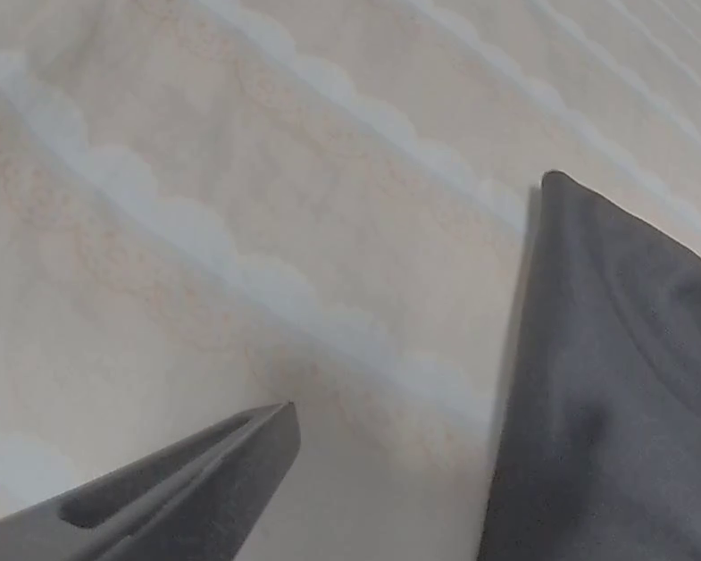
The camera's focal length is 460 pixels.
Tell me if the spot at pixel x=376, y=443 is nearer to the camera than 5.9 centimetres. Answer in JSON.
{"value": false}
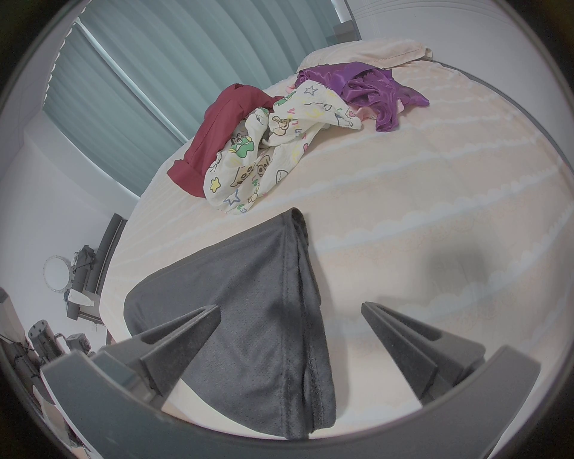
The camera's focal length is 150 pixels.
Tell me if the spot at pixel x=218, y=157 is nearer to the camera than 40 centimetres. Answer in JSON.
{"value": true}
